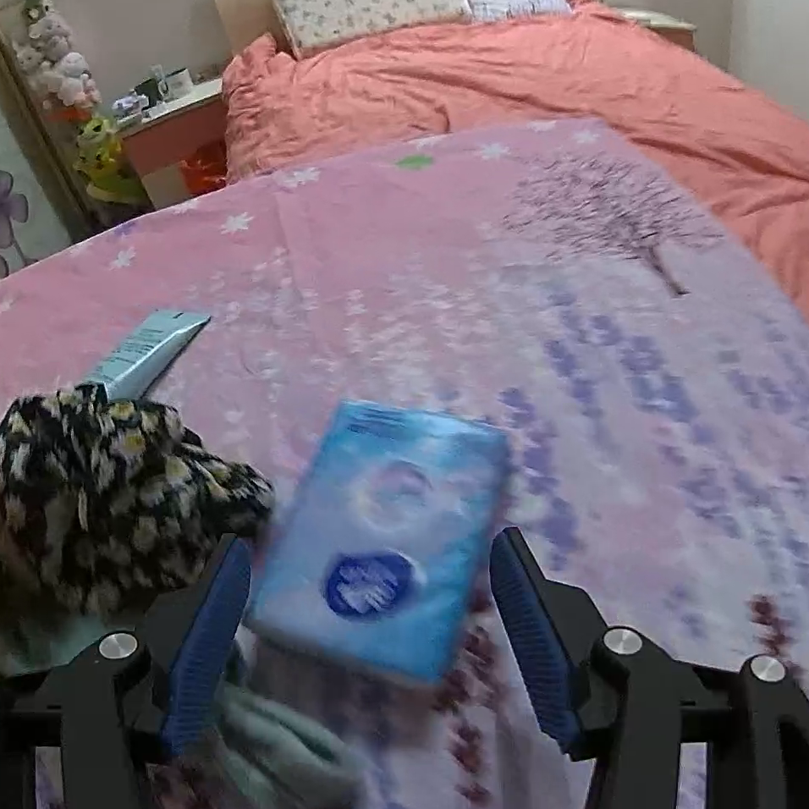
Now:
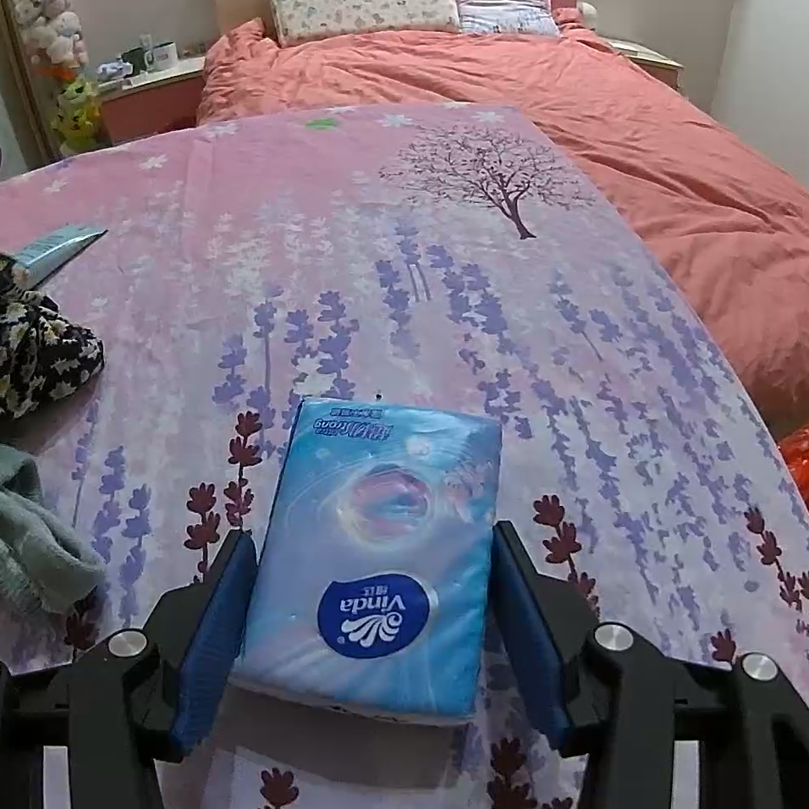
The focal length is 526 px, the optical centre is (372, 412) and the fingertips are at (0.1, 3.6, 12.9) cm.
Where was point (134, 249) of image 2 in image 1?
[254, 342]
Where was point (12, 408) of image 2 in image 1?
[183, 576]
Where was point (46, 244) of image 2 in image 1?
[142, 341]
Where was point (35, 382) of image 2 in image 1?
[206, 544]
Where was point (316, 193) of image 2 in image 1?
[447, 256]
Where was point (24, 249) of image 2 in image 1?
[117, 349]
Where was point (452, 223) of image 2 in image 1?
[604, 284]
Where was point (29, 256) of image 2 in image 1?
[127, 361]
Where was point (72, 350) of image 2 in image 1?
[246, 503]
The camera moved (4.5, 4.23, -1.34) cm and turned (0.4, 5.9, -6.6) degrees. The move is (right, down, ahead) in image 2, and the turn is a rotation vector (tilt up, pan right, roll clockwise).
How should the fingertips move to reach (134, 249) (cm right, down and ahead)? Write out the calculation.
In image 1: (254, 342)
Lens distortion: too large to triangulate
Estimated depth ≈ 21.8 cm
Right of the camera ≈ -11.1 cm
Down from the camera ≈ -7.6 cm
Offset = (right, down, depth) - fingertips = (-11.1, -7.6, 21.8) - (0.1, 3.6, 12.9) = (-11.2, -11.2, 8.9) cm
Between the fingers? no
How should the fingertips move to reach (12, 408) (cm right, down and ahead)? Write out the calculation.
In image 1: (183, 576)
Lens distortion: too large to triangulate
Estimated depth ≈ 13.8 cm
Right of the camera ≈ -11.4 cm
Down from the camera ≈ -0.1 cm
Offset = (right, down, depth) - fingertips = (-11.4, -0.1, 13.8) - (0.1, 3.6, 12.9) = (-11.5, -3.7, 0.9) cm
Between the fingers? no
